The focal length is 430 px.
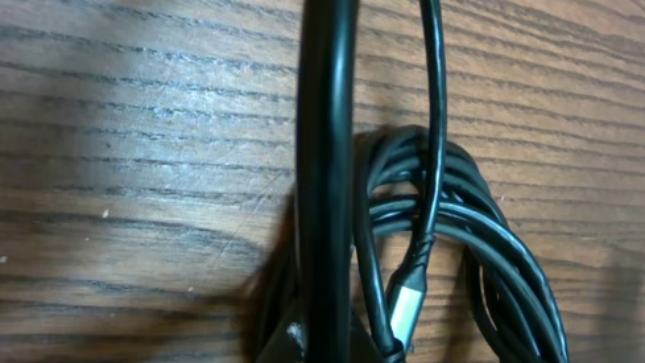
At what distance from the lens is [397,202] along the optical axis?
0.400 feet

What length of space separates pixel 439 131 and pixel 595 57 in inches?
5.12

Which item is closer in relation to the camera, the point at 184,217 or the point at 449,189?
the point at 184,217

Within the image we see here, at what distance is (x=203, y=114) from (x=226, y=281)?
0.136ft

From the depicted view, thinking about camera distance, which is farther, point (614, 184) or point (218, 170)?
point (614, 184)

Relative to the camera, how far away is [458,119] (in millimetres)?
148

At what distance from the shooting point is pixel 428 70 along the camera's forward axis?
0.424 feet

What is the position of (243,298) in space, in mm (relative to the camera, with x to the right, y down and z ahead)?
(-20, 30, 110)

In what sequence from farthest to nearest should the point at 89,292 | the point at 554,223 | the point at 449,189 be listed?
the point at 554,223
the point at 449,189
the point at 89,292

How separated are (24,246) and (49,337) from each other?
19 mm

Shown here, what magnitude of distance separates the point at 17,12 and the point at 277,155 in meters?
0.06

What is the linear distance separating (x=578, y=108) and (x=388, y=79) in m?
0.11

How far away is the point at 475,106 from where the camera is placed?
0.501 ft

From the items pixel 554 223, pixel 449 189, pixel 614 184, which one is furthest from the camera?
pixel 614 184

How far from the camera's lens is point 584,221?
196 millimetres

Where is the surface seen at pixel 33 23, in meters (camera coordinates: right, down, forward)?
(-0.057, -0.031, 0.084)

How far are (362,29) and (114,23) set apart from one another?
67mm

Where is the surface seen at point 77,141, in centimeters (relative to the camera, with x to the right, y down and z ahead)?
(-5.1, -0.8, 8.9)

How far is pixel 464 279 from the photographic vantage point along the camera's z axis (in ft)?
0.50

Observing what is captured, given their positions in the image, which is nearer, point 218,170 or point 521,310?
point 218,170

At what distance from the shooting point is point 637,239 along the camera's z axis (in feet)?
0.73

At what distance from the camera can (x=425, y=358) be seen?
14.5 cm

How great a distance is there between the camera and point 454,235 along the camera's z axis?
12.7cm
